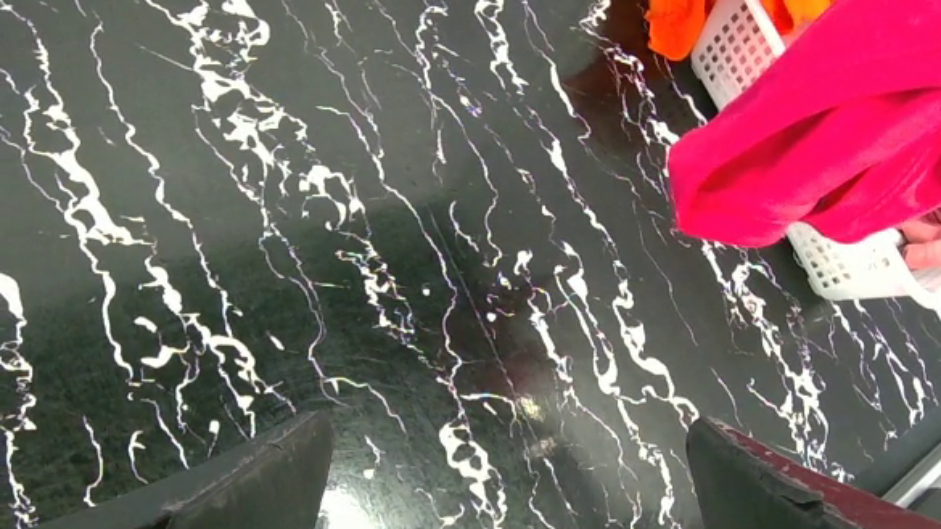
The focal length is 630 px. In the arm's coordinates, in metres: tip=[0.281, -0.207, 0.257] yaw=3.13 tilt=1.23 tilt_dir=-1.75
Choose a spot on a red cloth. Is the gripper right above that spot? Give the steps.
Red cloth: at (891, 110)
Where the gripper would land: (328, 508)
Gap right in the picture ≈ 0.147 m
Gap up in the picture ≈ 0.133 m
Picture right, in the arm's axes = (cos(yaw), sin(yaw)) = (cos(3.13), sin(3.13)) = (-1.000, 0.012)
Picture up, in the arm's axes = (-sin(yaw), cos(yaw)) = (-0.012, -1.000)
Move = gap right * picture right + gap up * picture up = 0.147 * (-1.000, 0.012) + 0.133 * (-0.012, -1.000) = (-0.149, -0.131) m
Target = tip + move = (0.281, -0.207) + (-0.149, -0.131) = (0.132, -0.338) m
Length of the move = sqrt((-0.149)^2 + (-0.131)^2) = 0.198 m
Lined up (within 0.02 m)? 0.198 >= 0.02, so no
